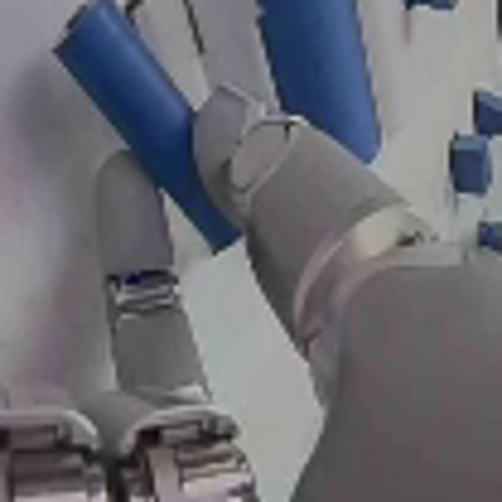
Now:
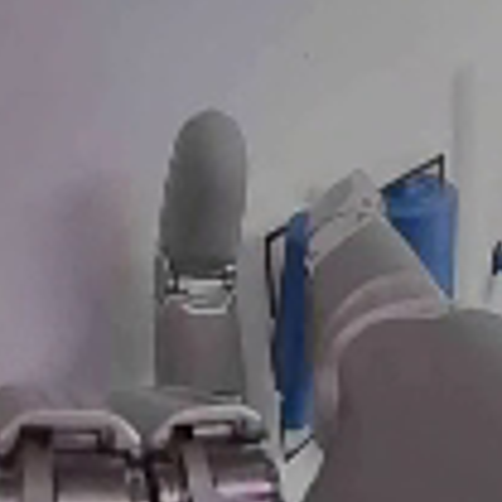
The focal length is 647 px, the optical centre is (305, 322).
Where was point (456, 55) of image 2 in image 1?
out of view
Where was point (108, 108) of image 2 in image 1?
out of view
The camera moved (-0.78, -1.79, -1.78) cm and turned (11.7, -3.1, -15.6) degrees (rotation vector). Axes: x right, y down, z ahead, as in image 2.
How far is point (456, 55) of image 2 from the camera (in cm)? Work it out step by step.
Match in image 1: out of view, so can't triangulate
Estimated depth ~ 22.5 cm
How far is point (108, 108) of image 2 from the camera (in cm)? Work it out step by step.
Match in image 1: out of view, so can't triangulate
Estimated depth ~ 12.9 cm
